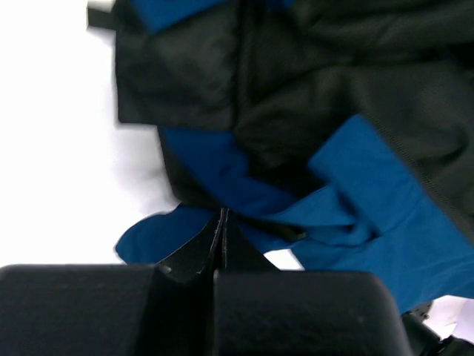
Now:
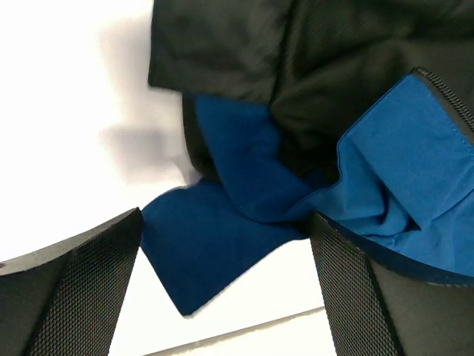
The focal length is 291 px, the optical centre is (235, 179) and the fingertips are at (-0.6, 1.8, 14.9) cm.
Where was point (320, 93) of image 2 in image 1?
[276, 117]
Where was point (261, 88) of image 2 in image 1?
[221, 117]
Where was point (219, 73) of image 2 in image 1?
[181, 107]
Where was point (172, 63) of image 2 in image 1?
[137, 102]
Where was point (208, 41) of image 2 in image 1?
[167, 82]
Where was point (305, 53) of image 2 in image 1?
[257, 82]
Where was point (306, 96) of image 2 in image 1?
[263, 120]
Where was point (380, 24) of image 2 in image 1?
[322, 55]
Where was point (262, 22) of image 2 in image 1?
[213, 62]
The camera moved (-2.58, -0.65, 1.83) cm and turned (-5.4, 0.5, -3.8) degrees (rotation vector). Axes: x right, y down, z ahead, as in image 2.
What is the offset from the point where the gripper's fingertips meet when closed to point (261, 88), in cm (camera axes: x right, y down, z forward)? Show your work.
Match in image 1: (221, 117)
Lens distortion: small
With the camera's turn undone = (221, 117) rotated by (5.4, -0.5, 3.8) degrees = (223, 87)
Disparity in x = 223 − 261 = -38 px
Pixels from centre = 223 − 235 = -12 px
Depth = (focal length × move right − pixels from centre × move ahead) ÷ disparity = (291 × (-2.58) − (-12) × 1.83) ÷ (-38) = (-750.78 − (-21.96)) ÷ (-38) = -728.82 ÷ (-38) = 19.2 cm
Right of the camera = (x − centre x) × depth ÷ focal length = (261 − 235) × 19.2 ÷ 291 = 1.7 cm
Down from the camera = (y − centre y) × depth ÷ focal length = (88 − 179) × 19.2 ÷ 291 = -6.0 cm
From the fingertips = (right, down, depth) − fingertips = (1.7, -6.0, 19.2) − (-0.6, 1.8, 14.9) = (2.3, -7.8, 4.3) cm
Between the fingers? no
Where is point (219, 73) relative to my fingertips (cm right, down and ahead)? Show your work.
Match in image 1: (181, 107)
Lens distortion: small
With the camera's turn undone = (181, 107) rotated by (5.4, -0.5, 3.8) degrees = (183, 73)
Disparity in x = 183 − 219 = -36 px
Pixels from centre = 183 − 235 = -52 px
Depth = (focal length × move right − pixels from centre × move ahead) ÷ disparity = (291 × (-2.58) − (-52) × 1.83) ÷ (-36) = (-750.78 − (-95.16)) ÷ (-36) = -655.62 ÷ (-36) = 18.2 cm
Right of the camera = (x − centre x) × depth ÷ focal length = (219 − 235) × 18.2 ÷ 291 = -1.0 cm
Down from the camera = (y − centre y) × depth ÷ focal length = (73 − 179) × 18.2 ÷ 291 = -6.6 cm
From the fingertips = (right, down, depth) − fingertips = (-1.0, -6.6, 18.2) − (-0.6, 1.8, 14.9) = (-0.4, -8.4, 3.3) cm
Between the fingers? no
